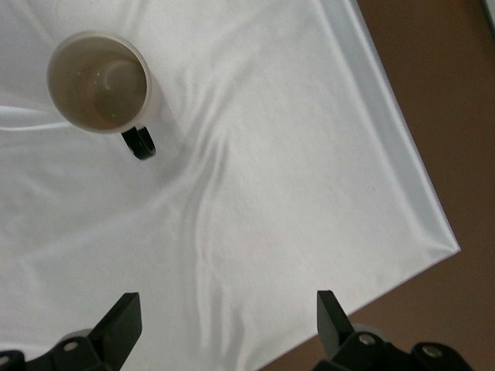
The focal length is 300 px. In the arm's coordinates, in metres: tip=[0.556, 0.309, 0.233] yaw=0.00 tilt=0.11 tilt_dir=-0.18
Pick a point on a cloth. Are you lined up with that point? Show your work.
Cloth: pixel (284, 188)
Where the gripper would land: (219, 208)
Offset right in the image ≈ 0.088 m
Offset up in the image ≈ 0.023 m
Image right, in the arm's axes = (cos(yaw), sin(yaw)) = (cos(0.00), sin(0.00)) = (1.000, 0.000)
Image up, in the arm's axes = (-sin(yaw), cos(yaw)) = (0.000, 1.000)
Move = offset right × image right + offset up × image up = 0.088 × (1.000, 0.000) + 0.023 × (0.000, 1.000) = (0.088, 0.023) m
New position = tip + move = (0.556, 0.309) + (0.088, 0.023) = (0.644, 0.332) m
Distance to move = √(0.088² + 0.023²) = 0.091 m
Lined up (within 0.02 m)? 0.091 ≥ 0.02, so no
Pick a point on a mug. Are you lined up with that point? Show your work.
Mug: pixel (104, 88)
Where the gripper would land: (219, 208)
Offset right in the image ≈ -0.133 m
Offset up in the image ≈ 0.151 m
Image right, in the arm's axes = (cos(yaw), sin(yaw)) = (cos(0.00), sin(0.00)) = (1.000, 0.000)
Image up, in the arm's axes = (-sin(yaw), cos(yaw)) = (0.000, 1.000)
Move = offset right × image right + offset up × image up = -0.133 × (1.000, 0.000) + 0.151 × (0.000, 1.000) = (-0.133, 0.151) m
New position = tip + move = (0.556, 0.309) + (-0.133, 0.151) = (0.423, 0.460) m
Distance to move = √((-0.133)² + 0.151²) = 0.201 m
Lined up (within 0.02 m)? 0.201 ≥ 0.02, so no
